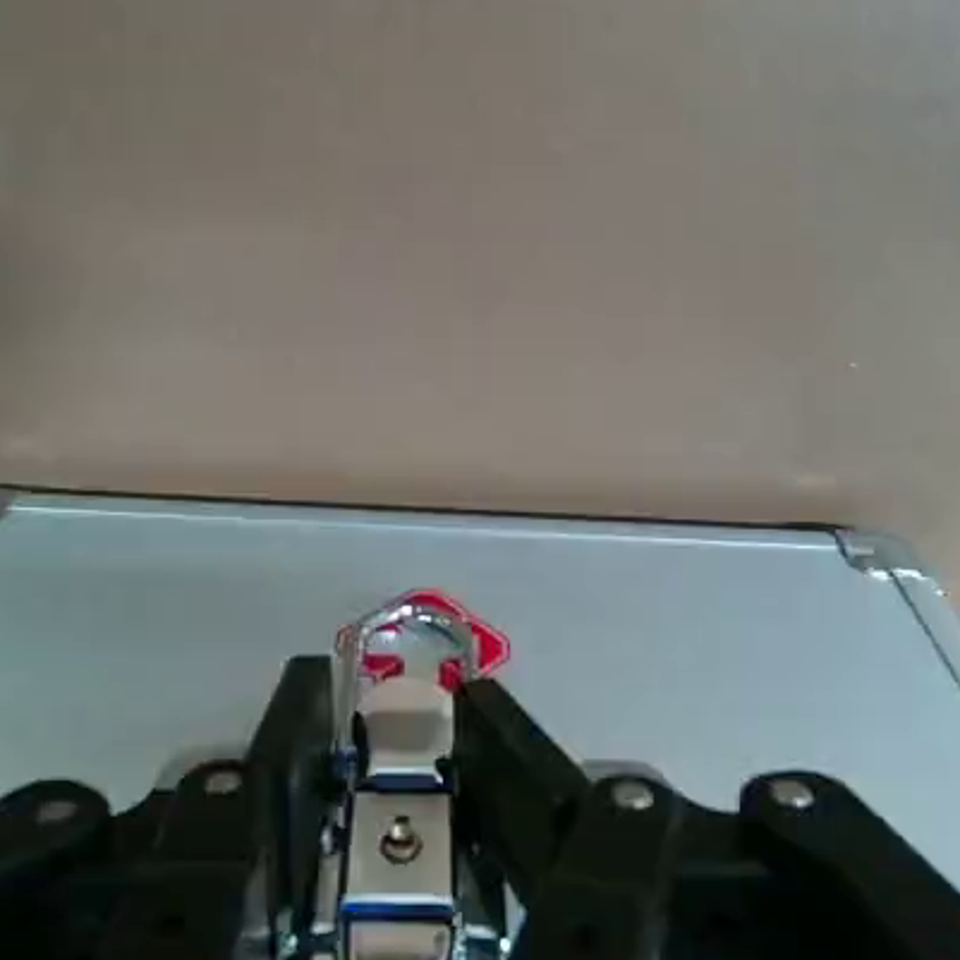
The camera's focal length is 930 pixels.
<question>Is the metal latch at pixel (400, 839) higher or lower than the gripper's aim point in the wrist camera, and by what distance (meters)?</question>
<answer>down: 0.011</answer>
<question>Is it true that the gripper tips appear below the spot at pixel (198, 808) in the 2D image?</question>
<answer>no</answer>
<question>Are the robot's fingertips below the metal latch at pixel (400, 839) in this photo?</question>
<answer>no</answer>
